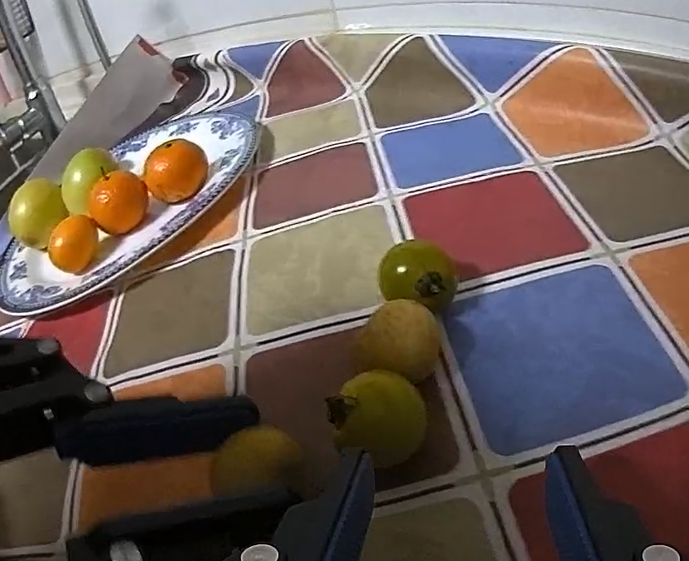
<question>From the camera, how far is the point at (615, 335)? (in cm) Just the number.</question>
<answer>15.4</answer>
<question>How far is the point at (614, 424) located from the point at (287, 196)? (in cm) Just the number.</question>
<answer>20.2</answer>
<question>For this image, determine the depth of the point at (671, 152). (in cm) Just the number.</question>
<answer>22.1</answer>
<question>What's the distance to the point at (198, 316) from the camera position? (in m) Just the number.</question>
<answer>0.223</answer>
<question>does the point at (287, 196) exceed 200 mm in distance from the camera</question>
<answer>Yes.</answer>
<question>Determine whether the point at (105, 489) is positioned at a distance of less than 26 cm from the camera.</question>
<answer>Yes.</answer>
